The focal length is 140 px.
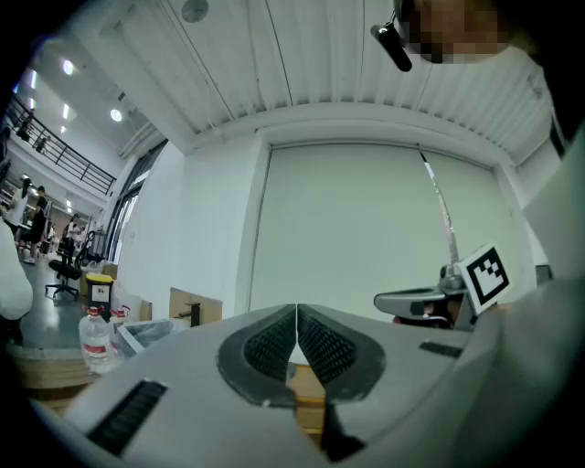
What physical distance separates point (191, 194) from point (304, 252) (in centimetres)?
132.8

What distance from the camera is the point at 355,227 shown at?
98.4cm

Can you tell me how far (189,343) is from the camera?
45mm

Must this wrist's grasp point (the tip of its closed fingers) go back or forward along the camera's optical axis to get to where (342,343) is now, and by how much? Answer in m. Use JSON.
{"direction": "back", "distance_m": 0.052}

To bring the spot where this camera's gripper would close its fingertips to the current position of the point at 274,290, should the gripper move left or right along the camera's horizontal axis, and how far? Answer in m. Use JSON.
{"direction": "left", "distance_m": 0.137}

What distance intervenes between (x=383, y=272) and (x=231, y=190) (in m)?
1.370

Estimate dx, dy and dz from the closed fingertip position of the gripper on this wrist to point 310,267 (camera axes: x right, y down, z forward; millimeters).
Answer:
(119, 190, 847)

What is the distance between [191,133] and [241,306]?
7.482ft

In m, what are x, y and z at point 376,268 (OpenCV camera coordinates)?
(0.584, 0.245, 0.860)

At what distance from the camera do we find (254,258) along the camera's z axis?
3.480ft

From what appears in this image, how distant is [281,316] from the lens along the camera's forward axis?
3.40 inches

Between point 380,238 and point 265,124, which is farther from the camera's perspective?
point 265,124

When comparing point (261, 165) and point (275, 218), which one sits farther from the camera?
point (261, 165)

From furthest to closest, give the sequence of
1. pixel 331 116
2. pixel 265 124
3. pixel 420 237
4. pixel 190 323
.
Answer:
pixel 265 124, pixel 331 116, pixel 420 237, pixel 190 323

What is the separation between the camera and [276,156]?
4.555 ft

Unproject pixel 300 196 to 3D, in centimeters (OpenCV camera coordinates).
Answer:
(6.7, -32.2, 116.4)

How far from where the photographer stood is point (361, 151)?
3.940 feet

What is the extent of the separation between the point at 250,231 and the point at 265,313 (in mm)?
1021

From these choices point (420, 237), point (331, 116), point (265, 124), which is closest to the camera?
point (420, 237)

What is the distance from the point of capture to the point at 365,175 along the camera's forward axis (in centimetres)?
110.7

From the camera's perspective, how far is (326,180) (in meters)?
1.164

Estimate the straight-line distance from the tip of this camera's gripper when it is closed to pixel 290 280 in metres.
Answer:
0.892

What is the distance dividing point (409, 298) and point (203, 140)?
2.309 m

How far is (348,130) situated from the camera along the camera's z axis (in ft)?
3.688

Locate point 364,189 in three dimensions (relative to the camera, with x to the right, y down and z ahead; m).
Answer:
(0.610, -0.371, 1.065)

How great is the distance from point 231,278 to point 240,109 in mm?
1852

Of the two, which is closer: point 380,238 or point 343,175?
point 380,238
